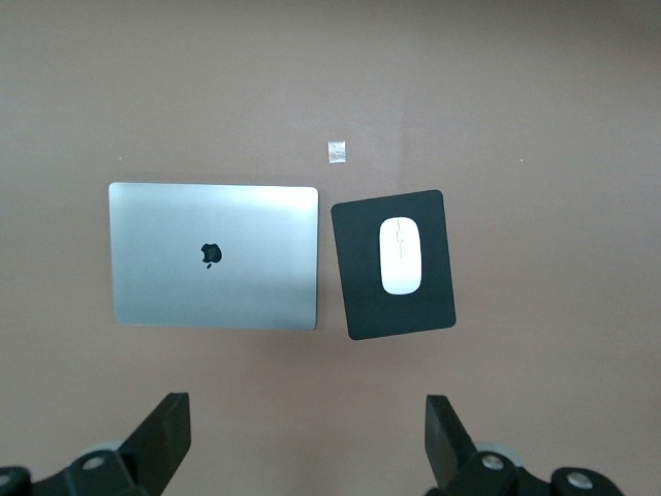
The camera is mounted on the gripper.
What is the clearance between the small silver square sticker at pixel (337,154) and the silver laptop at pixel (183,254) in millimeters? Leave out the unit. 44
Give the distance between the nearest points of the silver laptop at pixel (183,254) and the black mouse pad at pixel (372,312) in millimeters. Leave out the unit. 21
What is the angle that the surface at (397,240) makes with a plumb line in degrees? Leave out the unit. 90
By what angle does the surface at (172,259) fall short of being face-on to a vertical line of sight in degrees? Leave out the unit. 1
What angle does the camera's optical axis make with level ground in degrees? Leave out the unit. 83
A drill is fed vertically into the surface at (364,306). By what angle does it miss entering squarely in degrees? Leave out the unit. 0
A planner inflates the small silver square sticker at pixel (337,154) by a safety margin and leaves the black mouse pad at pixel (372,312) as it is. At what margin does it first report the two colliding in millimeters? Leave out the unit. 57
